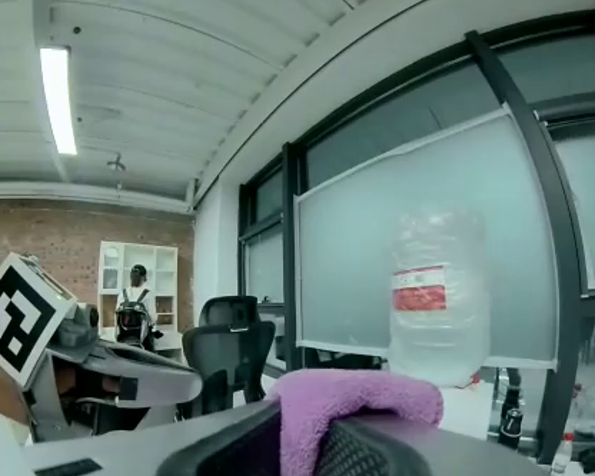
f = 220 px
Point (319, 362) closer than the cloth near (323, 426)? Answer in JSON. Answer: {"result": false}
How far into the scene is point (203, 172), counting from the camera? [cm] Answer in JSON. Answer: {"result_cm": 288.3}
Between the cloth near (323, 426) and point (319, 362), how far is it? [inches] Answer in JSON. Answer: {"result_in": 66.8}
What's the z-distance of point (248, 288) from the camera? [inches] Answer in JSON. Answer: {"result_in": 91.0}
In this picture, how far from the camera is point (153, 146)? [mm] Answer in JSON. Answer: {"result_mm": 2247}
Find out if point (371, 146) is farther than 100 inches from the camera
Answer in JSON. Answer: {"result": false}
